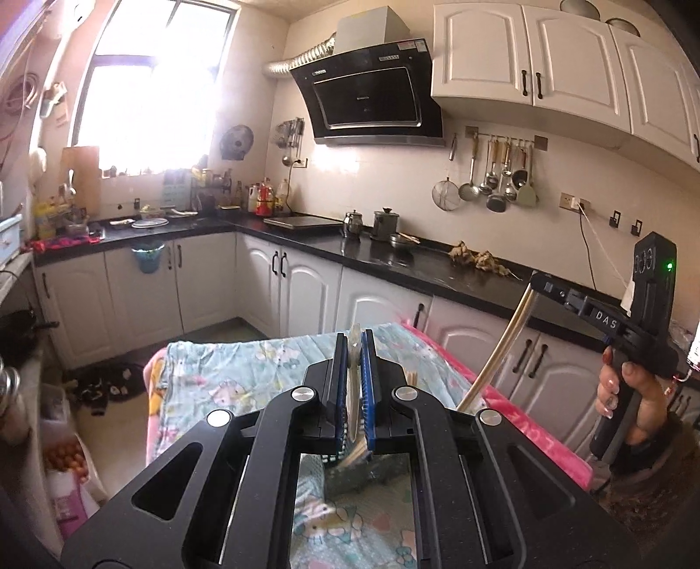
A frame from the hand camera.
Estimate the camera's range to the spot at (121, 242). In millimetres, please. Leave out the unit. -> 956
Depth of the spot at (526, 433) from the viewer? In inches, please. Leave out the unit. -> 17.6
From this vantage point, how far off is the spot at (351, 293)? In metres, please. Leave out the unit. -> 1.090
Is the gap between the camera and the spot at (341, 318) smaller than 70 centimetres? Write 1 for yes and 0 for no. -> 0
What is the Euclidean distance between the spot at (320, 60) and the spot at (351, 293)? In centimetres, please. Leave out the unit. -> 129.5
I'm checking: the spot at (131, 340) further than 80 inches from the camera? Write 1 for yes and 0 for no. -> 0
